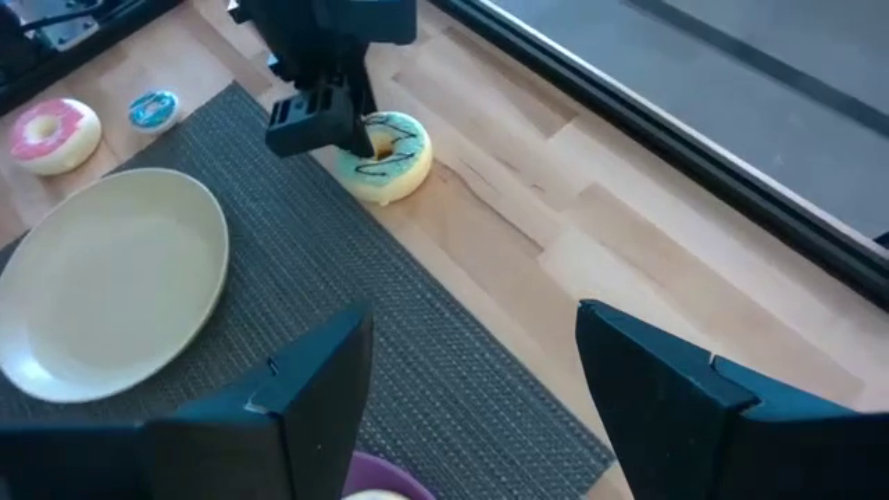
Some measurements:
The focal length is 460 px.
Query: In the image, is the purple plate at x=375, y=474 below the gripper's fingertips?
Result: Yes.
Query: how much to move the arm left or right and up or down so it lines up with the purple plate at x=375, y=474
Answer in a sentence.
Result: Aligning the claw with the purple plate in the end effector's frame takes 5.3 centimeters to the left and 17.9 centimeters down.
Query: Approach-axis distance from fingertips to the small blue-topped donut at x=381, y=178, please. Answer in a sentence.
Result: Counting only the direction the gripper points, the small blue-topped donut at x=381, y=178 is ahead of the jaw tips by 26.4 centimeters.
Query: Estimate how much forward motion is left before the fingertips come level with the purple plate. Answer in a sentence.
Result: In the gripper's forward direction, the gap from the tips to the purple plate measures 12.4 centimeters.
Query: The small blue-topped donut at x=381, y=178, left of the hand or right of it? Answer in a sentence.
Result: Horizontally, the small blue-topped donut at x=381, y=178 is offset from the gripper to the left.
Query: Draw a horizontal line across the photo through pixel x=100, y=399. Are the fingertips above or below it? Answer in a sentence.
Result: The fingertips appear above pixel x=100, y=399 in the photo.
